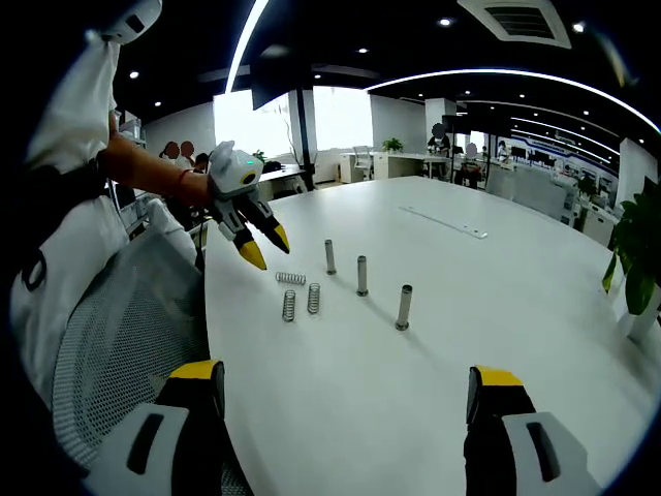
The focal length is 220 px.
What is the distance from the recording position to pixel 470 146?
3291mm

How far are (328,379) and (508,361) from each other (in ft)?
0.677

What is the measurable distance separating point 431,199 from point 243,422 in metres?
0.825

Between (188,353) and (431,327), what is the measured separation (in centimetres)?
32.5

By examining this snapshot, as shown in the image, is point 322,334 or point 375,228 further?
point 375,228

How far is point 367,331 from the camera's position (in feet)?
0.828

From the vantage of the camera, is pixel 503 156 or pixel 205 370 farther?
pixel 503 156

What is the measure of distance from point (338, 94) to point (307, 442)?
5774mm

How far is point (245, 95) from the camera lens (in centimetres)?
314.7

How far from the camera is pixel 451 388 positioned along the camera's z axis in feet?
0.564

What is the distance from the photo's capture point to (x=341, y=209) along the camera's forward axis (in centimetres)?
67.0

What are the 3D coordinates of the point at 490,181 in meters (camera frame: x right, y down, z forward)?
(0.812, -0.452, 0.923)

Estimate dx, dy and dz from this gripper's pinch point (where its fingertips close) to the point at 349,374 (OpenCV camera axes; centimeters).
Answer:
(0.6, 5.0, 7.7)

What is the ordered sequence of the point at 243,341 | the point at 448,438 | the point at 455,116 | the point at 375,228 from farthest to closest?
the point at 455,116 → the point at 375,228 → the point at 243,341 → the point at 448,438

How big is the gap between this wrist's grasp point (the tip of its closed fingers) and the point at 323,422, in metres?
0.087

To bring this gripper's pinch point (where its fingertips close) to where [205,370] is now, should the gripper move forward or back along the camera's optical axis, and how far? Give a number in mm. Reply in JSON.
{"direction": "back", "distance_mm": 45}

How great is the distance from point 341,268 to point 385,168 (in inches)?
155.01

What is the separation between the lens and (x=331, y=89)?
3959 mm

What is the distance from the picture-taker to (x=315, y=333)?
25.4 centimetres

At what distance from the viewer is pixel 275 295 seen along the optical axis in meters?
0.323

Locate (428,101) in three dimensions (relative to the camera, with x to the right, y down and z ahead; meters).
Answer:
(2.458, -4.560, 4.514)

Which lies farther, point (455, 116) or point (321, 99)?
point (321, 99)

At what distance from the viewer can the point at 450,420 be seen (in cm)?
14.3

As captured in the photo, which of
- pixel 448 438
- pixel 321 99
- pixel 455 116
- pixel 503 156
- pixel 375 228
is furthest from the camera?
pixel 321 99

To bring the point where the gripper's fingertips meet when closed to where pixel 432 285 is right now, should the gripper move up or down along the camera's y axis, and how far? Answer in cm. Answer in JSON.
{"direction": "up", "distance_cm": 3.0}

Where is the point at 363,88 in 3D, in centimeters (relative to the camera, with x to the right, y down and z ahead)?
(56.6, -437.8, 412.2)

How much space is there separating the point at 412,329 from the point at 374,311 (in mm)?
56
